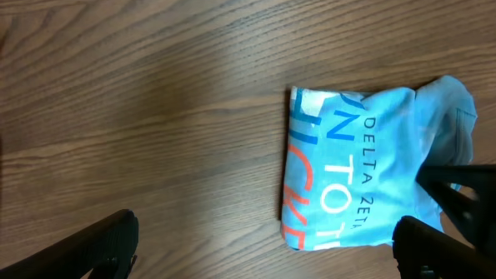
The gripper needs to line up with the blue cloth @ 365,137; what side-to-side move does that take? right by 10.6 centimeters
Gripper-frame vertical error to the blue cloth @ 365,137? down by 6.4 centimeters
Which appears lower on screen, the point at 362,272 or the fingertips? the point at 362,272
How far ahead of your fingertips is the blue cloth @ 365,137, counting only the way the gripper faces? 19.0 centimeters
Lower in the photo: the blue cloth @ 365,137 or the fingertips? the fingertips
